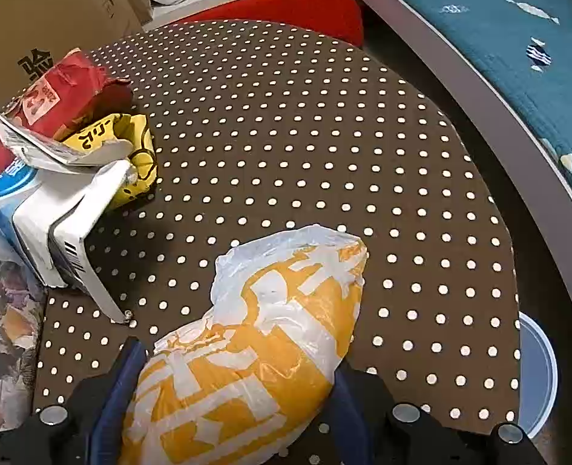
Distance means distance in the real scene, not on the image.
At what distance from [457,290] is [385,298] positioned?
3.0 centimetres

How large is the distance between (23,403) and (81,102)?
164mm

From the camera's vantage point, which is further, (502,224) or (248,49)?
(248,49)

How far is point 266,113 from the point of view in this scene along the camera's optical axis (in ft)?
0.70

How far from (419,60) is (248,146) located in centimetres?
137.9

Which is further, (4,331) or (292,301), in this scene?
(4,331)

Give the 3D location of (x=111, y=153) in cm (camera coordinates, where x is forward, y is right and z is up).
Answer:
(12.8, -6.5, 3.1)

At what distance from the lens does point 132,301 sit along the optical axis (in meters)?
0.16

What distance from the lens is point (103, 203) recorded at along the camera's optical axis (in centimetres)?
12.0

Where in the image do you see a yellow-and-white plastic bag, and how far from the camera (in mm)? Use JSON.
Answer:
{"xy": [247, 378], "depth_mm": 86}

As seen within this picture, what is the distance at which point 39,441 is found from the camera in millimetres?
54

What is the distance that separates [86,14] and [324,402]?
3.350 ft

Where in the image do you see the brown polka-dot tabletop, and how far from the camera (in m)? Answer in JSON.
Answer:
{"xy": [289, 148], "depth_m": 0.196}

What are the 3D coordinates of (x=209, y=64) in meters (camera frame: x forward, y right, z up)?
(0.260, -0.054, 0.128)

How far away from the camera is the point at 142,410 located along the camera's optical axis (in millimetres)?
80

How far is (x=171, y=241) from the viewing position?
0.577 ft

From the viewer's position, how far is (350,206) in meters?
0.17

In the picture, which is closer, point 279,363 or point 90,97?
point 279,363

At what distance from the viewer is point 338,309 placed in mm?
102
